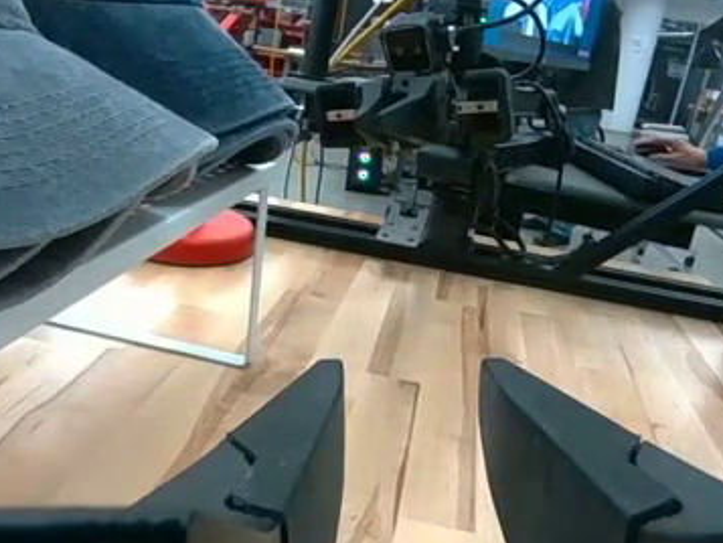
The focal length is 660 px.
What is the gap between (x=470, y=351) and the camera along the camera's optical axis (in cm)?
53.9

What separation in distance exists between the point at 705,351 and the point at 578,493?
2.020 feet

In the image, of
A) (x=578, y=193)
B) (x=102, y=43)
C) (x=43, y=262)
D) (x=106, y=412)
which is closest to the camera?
(x=43, y=262)

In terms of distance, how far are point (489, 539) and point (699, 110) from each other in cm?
379.0

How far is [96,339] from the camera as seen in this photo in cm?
47.9

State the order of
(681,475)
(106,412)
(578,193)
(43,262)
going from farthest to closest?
1. (578,193)
2. (106,412)
3. (43,262)
4. (681,475)

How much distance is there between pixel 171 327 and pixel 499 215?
46.7 cm

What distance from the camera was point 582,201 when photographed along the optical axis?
35.19 inches

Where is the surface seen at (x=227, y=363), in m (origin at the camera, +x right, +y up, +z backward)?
(-0.096, -0.066, -0.471)

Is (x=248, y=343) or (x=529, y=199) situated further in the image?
(x=529, y=199)

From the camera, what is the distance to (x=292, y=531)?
2.51 inches

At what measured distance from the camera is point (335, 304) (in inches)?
23.09

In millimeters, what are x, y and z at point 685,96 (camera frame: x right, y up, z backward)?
(1748, 946, -3532)

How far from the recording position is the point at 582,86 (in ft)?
4.129

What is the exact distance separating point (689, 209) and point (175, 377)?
562 millimetres

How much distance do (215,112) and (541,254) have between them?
497mm

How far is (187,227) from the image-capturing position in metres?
0.301

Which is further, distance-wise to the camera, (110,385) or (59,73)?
(110,385)

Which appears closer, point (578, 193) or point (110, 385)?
point (110, 385)

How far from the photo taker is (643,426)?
1.540ft

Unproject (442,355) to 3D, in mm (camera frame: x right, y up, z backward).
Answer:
(64, -67, -522)

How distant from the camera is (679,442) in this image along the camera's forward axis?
45.7cm

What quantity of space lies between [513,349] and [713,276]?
355 mm
